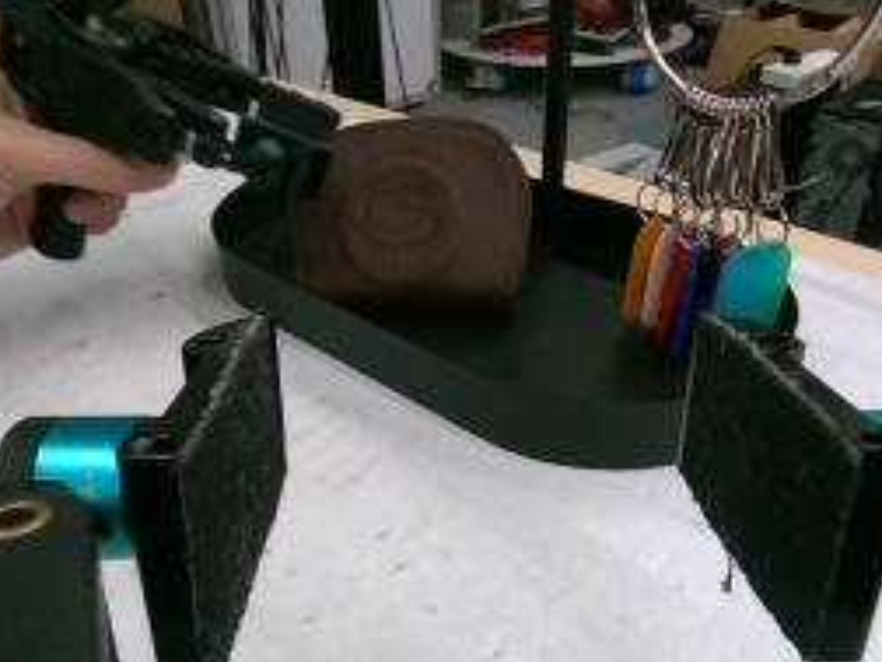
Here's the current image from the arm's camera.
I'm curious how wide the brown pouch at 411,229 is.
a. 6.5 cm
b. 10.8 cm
b
